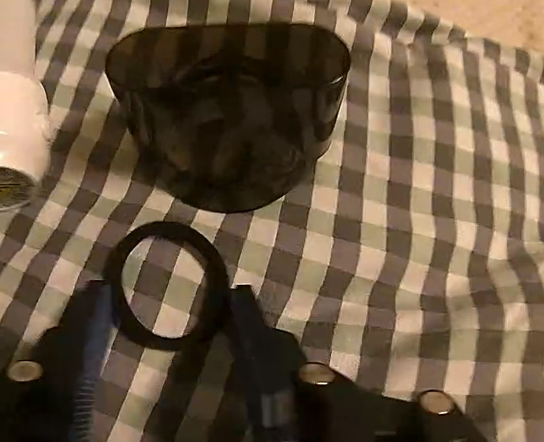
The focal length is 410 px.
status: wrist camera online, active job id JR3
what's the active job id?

it's JR3

How far does the camera sit from the dark translucent container at (228, 113), in cm? Leave out the unit.

11.6

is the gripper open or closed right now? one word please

open

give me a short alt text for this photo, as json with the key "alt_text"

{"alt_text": "a black ring and a dark see-through container on a checkered cloth, with gripper fingers in front"}

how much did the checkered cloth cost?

can't tell from the photo

